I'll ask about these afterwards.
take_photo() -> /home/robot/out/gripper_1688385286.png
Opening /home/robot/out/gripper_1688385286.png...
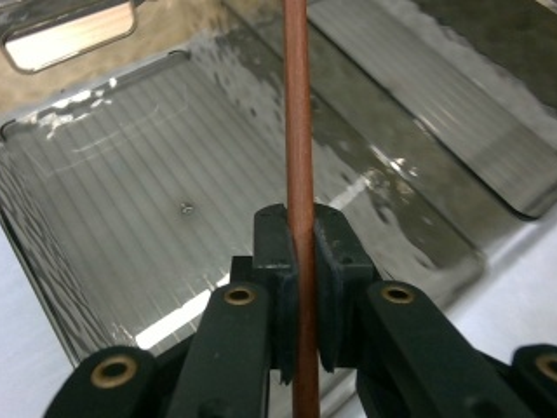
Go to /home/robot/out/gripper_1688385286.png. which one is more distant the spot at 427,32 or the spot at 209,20 The spot at 427,32
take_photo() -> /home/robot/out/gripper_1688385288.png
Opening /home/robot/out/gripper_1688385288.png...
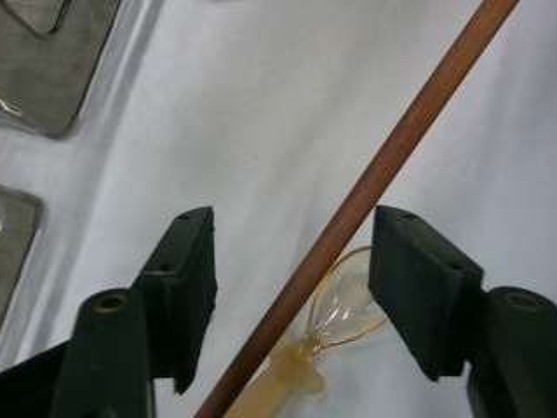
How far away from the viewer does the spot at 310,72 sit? Approximately 173 mm
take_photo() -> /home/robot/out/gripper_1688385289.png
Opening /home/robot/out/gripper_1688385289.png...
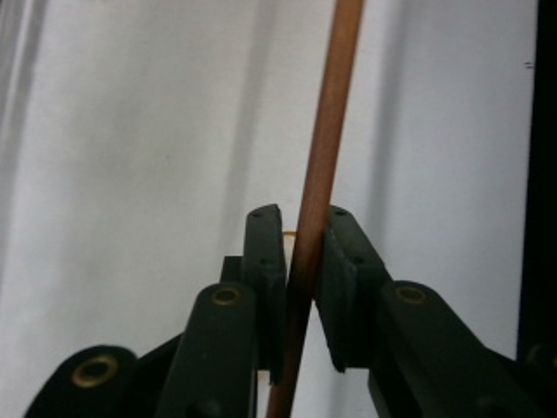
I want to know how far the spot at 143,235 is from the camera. Approximately 159 mm
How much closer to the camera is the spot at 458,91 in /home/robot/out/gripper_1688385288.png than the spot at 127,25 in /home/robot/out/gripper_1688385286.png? 102 mm
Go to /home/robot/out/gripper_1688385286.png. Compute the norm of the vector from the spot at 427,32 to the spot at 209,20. Approximately 199 mm
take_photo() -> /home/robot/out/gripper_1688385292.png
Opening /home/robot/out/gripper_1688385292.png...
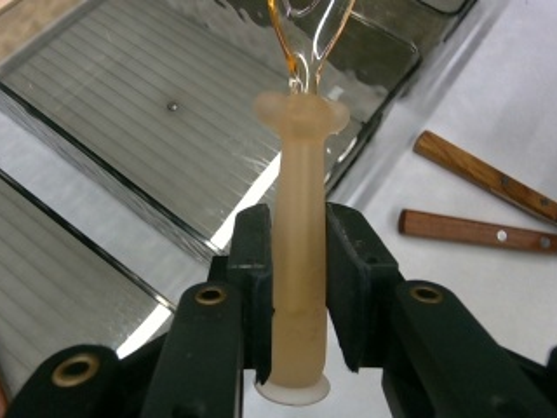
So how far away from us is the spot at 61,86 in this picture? Approximately 269 mm
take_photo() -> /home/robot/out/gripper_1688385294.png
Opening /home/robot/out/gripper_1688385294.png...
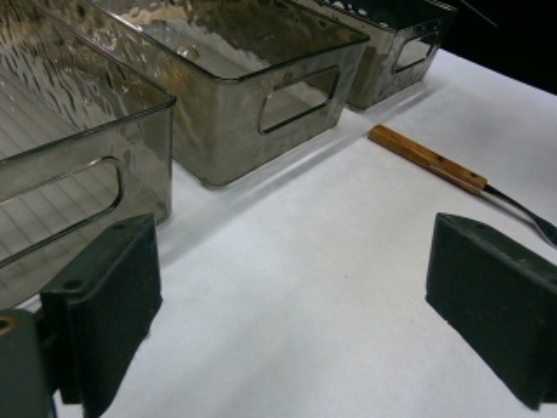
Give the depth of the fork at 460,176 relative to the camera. Approximately 293 mm
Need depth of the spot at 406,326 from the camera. Approximately 198 mm
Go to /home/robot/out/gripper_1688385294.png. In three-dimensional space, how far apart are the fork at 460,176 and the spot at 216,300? Approximately 212 mm
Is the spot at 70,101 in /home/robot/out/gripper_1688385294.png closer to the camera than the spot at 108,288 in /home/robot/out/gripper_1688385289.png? No
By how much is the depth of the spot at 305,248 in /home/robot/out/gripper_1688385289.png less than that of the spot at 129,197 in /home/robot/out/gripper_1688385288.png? 85 mm
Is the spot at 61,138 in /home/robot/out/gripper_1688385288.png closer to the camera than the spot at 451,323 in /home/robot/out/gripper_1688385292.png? No
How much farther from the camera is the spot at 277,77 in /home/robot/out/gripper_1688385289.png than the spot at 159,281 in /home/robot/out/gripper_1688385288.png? 93 mm
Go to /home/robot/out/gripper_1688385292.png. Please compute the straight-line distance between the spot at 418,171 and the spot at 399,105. Approximately 56 mm
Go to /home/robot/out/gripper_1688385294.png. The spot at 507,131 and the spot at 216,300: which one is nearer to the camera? The spot at 216,300
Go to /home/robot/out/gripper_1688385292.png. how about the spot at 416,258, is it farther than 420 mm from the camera No
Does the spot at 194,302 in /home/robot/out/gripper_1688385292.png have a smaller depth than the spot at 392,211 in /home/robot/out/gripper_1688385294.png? Yes
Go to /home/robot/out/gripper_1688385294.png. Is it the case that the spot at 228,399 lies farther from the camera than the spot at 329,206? No
